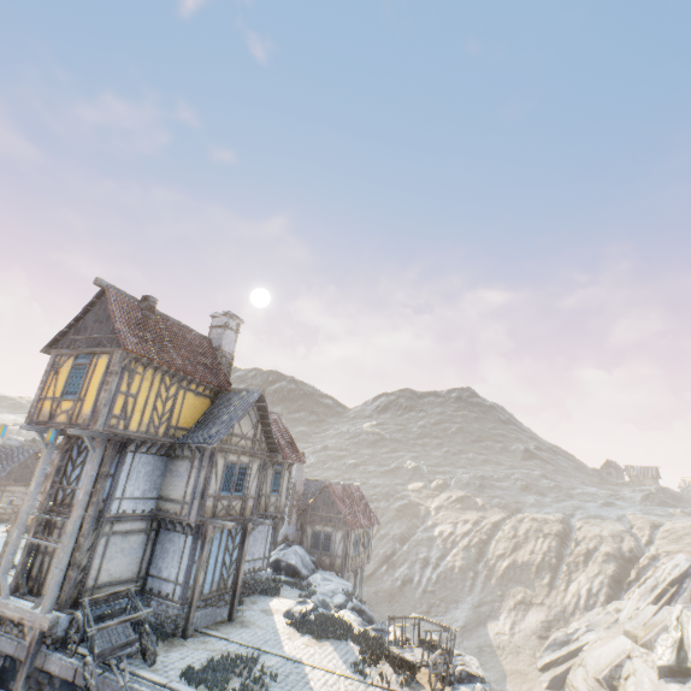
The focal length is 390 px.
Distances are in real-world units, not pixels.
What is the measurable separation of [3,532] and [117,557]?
21.9 m

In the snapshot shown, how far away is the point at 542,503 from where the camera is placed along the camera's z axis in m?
71.3

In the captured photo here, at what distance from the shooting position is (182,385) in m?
17.6

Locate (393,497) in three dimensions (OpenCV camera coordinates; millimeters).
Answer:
(8849, 28589, 73247)

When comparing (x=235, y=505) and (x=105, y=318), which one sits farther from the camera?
(x=235, y=505)

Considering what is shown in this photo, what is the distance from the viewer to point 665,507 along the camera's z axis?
234 ft

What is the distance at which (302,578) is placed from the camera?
24496mm

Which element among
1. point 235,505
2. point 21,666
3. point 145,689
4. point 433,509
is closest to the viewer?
point 145,689

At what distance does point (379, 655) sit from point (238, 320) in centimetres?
1753

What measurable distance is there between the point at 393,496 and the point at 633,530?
121 feet

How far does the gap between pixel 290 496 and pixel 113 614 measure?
712 inches

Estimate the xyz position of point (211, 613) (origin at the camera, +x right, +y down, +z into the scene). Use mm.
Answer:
(-5704, 11363, 16677)

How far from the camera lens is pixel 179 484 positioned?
16769mm

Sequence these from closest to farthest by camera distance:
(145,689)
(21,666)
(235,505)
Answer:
(145,689)
(21,666)
(235,505)

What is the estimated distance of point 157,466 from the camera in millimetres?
17004

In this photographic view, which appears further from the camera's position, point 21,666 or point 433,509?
point 433,509

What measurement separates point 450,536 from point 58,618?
56.0m

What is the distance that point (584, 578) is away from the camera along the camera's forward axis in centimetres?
4562

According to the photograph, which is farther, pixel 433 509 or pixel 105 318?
pixel 433 509

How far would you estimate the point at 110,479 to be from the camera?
15198 mm

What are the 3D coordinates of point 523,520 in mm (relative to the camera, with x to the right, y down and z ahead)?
(27331, 27050, 60538)

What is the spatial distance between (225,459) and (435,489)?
2711 inches

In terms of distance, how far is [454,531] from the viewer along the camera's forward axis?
198ft
